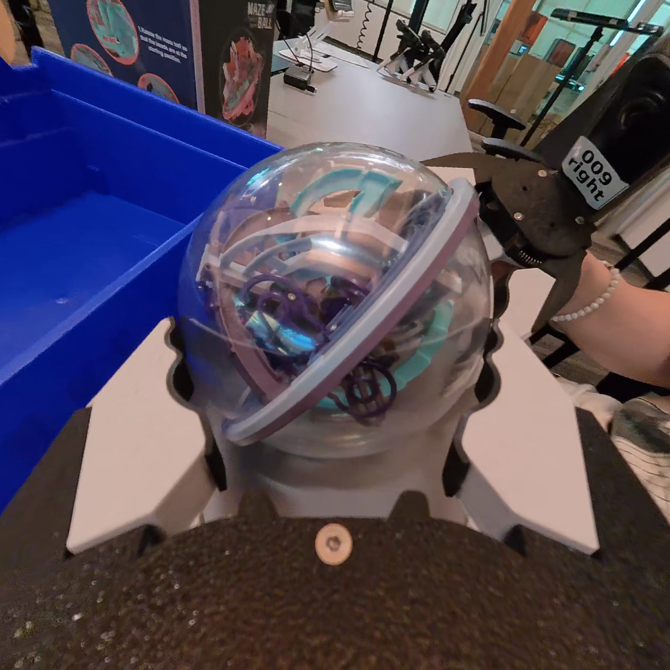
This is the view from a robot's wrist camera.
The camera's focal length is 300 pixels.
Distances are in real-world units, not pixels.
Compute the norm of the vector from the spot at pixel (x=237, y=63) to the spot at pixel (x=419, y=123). ~712 millimeters
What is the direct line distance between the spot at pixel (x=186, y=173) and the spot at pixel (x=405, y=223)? Somewhere around 246 millimeters.
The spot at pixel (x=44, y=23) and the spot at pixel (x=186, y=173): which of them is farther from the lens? The spot at pixel (x=44, y=23) is the more distant one.
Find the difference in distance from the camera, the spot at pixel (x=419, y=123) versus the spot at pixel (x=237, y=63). Just about 531 millimeters.
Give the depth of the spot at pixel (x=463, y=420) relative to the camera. Maybe 78 millimeters.
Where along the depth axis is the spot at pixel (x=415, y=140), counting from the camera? Its depth is about 751 millimeters.
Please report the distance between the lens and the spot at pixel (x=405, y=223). About 114 millimeters.
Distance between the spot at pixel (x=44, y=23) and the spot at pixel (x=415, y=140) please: Best guess: 3312 millimeters.
